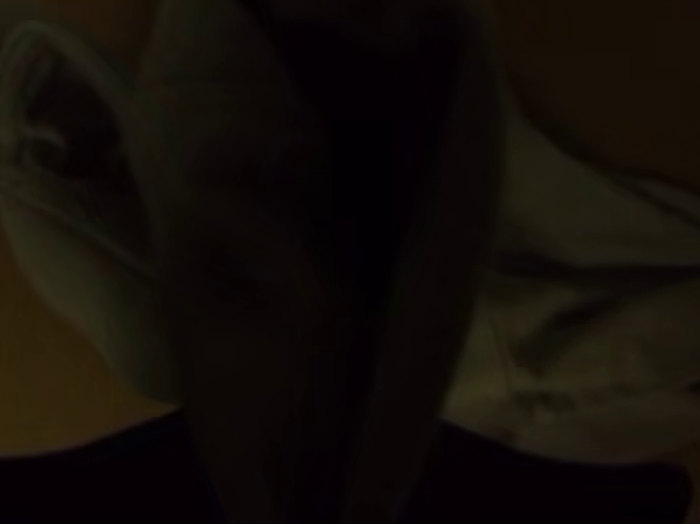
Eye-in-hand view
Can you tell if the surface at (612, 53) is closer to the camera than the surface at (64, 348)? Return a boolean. False
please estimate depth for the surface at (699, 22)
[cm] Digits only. 30.3
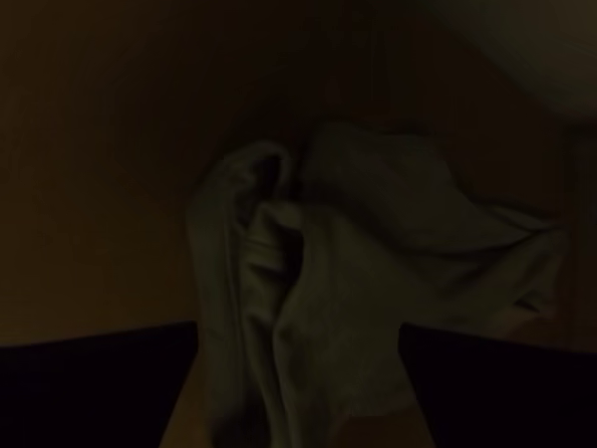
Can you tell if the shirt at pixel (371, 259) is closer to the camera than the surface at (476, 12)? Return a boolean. True
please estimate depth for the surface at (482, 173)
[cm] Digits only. 35.3
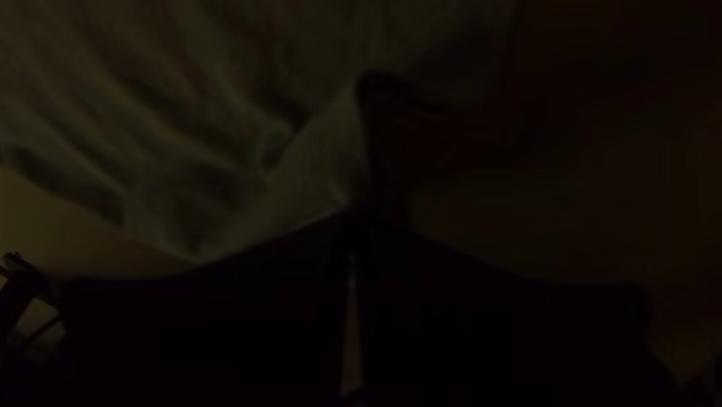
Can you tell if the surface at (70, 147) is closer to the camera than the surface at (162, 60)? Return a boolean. False
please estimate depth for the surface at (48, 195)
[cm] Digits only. 20.4
